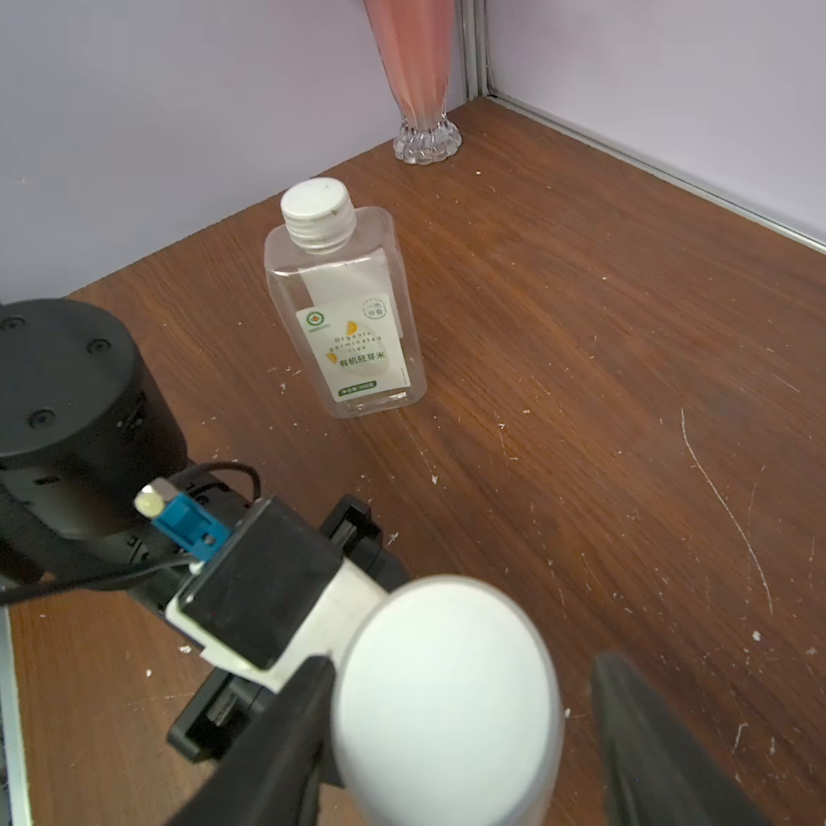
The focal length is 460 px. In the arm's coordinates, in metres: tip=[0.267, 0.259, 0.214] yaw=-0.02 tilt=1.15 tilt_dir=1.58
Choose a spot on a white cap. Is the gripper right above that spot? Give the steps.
White cap: pixel (317, 210)
Where the gripper would land: (446, 680)
Offset right in the image ≈ -0.074 m
Offset up in the image ≈ 0.224 m
Image right, in the arm's axes = (cos(yaw), sin(yaw)) = (cos(-0.02), sin(-0.02)) = (1.000, -0.020)
Image up, in the arm's axes = (-sin(yaw), cos(yaw)) = (0.020, 1.000)
Move = offset right · image right + offset up · image up = -0.074 · (1.000, -0.020) + 0.224 · (0.020, 1.000) = (-0.070, 0.225) m
New position = tip + move = (0.267, 0.259) + (-0.070, 0.225) = (0.197, 0.484) m
Distance to move = √((-0.070)² + 0.225²) = 0.236 m
Lined up (within 0.02 m)? 0.236 ≥ 0.02, so no
